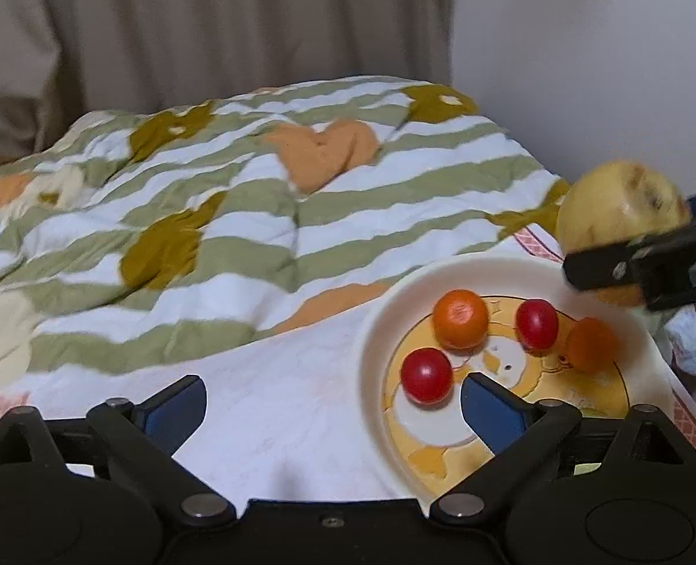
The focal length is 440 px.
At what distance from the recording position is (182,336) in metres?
0.480

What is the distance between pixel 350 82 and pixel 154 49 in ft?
1.886

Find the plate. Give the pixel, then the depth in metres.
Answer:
(380, 336), 0.262 metres

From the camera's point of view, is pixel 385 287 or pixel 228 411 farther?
pixel 385 287

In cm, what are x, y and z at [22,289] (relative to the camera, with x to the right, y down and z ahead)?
(-50.9, 1.1, 54.5)

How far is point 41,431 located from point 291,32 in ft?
4.258

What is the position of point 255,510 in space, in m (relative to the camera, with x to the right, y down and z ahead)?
(-0.014, 0.036, 0.061)

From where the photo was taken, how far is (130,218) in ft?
2.305

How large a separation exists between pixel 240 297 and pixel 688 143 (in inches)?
29.98

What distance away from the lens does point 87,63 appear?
36.71 inches

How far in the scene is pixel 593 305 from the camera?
0.264m

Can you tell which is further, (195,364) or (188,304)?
(188,304)

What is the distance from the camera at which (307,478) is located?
0.734ft

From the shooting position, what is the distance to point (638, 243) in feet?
0.433

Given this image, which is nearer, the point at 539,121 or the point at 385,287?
the point at 385,287

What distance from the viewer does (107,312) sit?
56.6 cm

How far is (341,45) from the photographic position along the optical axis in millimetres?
1207

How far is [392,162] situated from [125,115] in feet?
2.578
